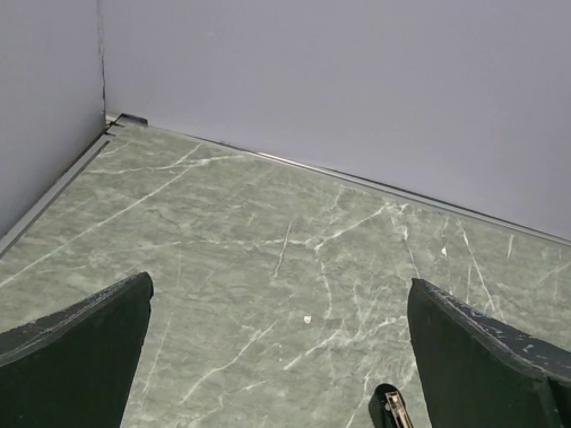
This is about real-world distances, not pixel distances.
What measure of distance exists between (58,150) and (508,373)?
635 millimetres

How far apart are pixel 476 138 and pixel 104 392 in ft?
2.133

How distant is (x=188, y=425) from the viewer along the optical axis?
37.2 centimetres

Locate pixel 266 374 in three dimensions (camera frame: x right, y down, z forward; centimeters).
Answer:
(-1.9, 15.6, 42.3)

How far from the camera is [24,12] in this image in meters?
0.470

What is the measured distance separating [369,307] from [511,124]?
0.348m

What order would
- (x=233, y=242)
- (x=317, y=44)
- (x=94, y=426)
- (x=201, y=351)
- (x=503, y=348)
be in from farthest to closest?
(x=317, y=44)
(x=233, y=242)
(x=201, y=351)
(x=94, y=426)
(x=503, y=348)

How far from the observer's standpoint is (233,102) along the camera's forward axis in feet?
2.217

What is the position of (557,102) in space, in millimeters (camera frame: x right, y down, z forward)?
(374, -153, 600)

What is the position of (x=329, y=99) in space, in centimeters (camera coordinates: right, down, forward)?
(6.4, -16.5, 65.0)

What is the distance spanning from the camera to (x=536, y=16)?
542 mm

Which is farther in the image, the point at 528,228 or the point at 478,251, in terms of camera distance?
the point at 528,228

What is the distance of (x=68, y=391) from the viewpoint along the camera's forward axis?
0.096m

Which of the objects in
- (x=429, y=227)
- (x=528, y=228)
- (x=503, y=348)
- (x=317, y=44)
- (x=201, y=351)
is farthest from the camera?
(x=528, y=228)

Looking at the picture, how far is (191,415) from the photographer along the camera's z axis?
37.9 centimetres

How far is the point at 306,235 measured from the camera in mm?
586

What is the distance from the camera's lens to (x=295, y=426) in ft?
1.278

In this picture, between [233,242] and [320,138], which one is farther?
[320,138]

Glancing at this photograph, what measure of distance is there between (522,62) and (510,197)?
0.219 meters

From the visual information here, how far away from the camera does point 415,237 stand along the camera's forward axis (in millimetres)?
632

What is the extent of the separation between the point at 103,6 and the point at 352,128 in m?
0.385

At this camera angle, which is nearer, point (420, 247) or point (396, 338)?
point (396, 338)

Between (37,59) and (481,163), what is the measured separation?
0.611 m
